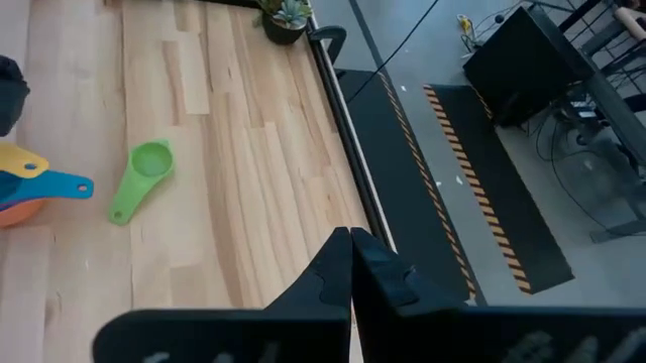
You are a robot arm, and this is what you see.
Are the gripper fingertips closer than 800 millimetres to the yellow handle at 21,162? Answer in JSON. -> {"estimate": true}
